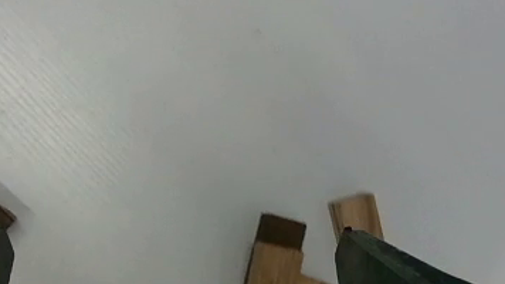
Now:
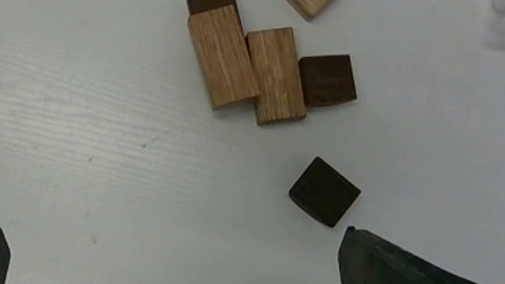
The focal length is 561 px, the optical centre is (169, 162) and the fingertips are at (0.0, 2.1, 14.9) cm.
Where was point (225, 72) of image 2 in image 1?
out of view
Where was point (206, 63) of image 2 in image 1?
out of view
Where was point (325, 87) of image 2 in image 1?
out of view
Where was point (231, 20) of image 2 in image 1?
[295, 266]
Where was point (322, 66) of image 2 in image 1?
out of view
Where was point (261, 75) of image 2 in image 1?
out of view
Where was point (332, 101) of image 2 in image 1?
out of view
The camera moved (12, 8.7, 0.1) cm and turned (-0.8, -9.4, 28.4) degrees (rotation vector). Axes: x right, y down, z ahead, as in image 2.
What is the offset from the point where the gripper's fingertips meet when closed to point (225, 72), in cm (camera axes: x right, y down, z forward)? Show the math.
Match in image 1: out of view, so can't triangulate
Estimated depth: about 33.7 cm
Right of the camera = (x - centre x) * depth / focal length = (225 - 169) * 33.7 / 561 = 3.4 cm
Down from the camera = (y - centre y) * depth / focal length = (72 - 162) * 33.7 / 561 = -5.4 cm
From the fingertips = (right, down, depth) - fingertips = (3.4, -5.4, 33.7) - (0.0, 2.1, 14.9) = (3.4, -7.5, 18.8) cm
Would closing now pinch that exact spot? no
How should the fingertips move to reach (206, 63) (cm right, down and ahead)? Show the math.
Match in image 1: out of view, so can't triangulate
Estimated depth: about 33.8 cm
Right of the camera = (x - centre x) * depth / focal length = (206 - 169) * 33.8 / 561 = 2.2 cm
Down from the camera = (y - centre y) * depth / focal length = (63 - 162) * 33.8 / 561 = -6.0 cm
From the fingertips = (right, down, depth) - fingertips = (2.2, -6.0, 33.8) - (0.0, 2.1, 14.9) = (2.2, -8.1, 18.9) cm
Would closing now pinch that exact spot? no
